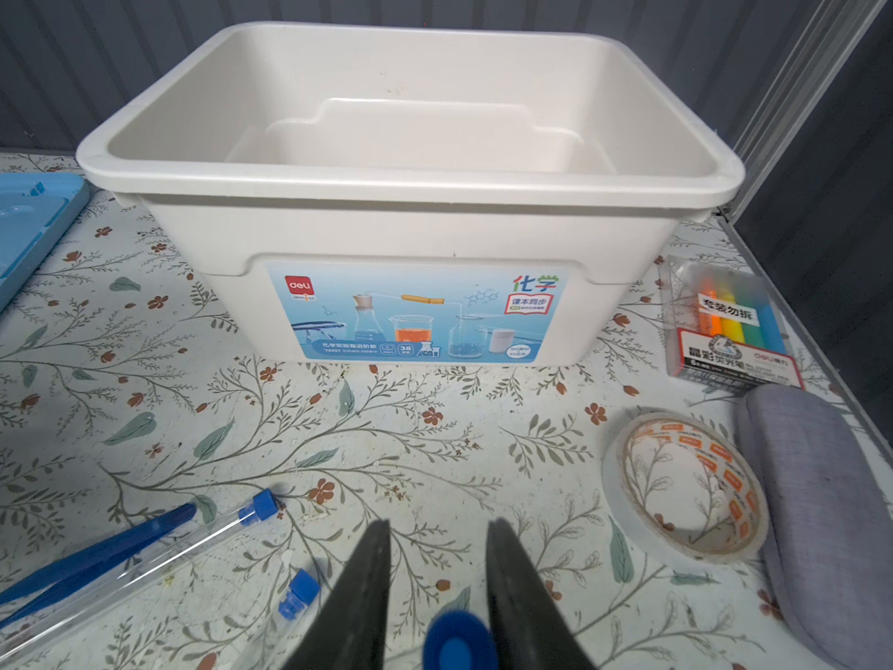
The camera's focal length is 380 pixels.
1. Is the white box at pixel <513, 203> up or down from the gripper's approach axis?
up
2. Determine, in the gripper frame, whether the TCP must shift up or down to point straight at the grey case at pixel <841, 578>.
down
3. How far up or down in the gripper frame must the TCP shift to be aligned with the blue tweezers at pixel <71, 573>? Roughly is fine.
0.12 m down
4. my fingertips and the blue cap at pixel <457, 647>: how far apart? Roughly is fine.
0.02 m
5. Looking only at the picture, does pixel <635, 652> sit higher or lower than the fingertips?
lower
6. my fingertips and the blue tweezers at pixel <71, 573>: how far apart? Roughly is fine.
0.24 m
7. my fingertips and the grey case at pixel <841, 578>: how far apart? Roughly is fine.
0.25 m
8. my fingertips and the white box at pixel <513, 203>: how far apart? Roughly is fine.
0.14 m
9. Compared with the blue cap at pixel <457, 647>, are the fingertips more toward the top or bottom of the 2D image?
top
